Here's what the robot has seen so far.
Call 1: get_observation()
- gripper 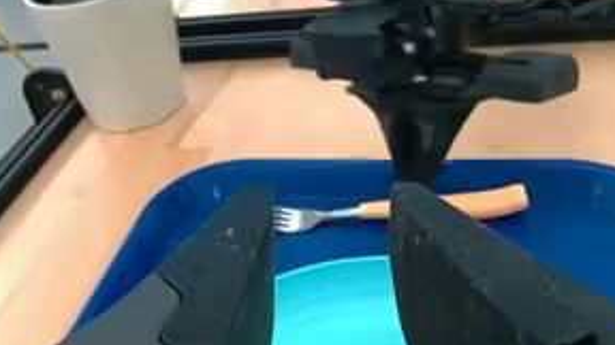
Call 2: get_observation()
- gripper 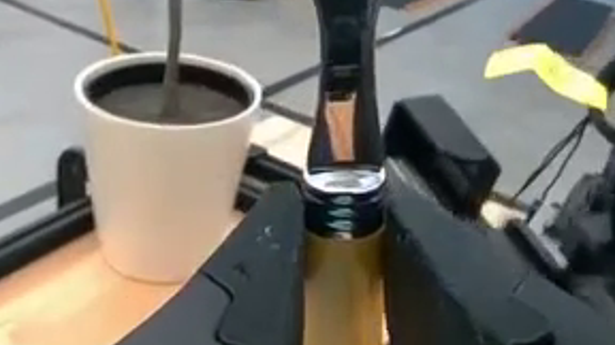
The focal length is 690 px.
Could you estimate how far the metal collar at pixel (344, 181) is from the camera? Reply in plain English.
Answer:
The metal collar at pixel (344, 181) is at a depth of 4.0 inches.
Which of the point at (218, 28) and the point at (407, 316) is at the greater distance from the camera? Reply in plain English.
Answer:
Of the point at (218, 28) and the point at (407, 316), the more remote from the camera is the point at (218, 28).
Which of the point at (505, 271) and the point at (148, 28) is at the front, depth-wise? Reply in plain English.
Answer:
Of the point at (505, 271) and the point at (148, 28), the shallower in depth is the point at (505, 271).
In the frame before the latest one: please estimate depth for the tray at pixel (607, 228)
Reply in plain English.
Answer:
The image puts the tray at pixel (607, 228) at a depth of 17.5 inches.
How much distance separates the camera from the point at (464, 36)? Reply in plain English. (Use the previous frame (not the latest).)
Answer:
The camera sees the point at (464, 36) at a depth of 15.9 inches.
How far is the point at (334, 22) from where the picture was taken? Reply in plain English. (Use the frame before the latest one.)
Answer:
The point at (334, 22) sits 15.1 inches from the camera.
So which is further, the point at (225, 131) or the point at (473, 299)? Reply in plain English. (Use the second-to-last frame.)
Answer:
When the point at (225, 131) and the point at (473, 299) are compared by camera distance, the farther is the point at (225, 131).
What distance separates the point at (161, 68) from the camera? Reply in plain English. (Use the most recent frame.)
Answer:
The distance from the camera to the point at (161, 68) is 20.3 inches.
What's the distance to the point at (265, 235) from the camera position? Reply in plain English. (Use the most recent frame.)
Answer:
The camera is separated from the point at (265, 235) by 3.4 inches.
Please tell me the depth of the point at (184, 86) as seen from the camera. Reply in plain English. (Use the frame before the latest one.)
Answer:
By my estimate, the point at (184, 86) is 25.9 inches from the camera.
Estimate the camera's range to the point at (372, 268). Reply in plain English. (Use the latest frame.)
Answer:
The z-distance from the camera to the point at (372, 268) is 4.1 inches.
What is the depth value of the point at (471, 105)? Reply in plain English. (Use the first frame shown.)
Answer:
In camera coordinates, the point at (471, 105) has a depth of 15.9 inches.
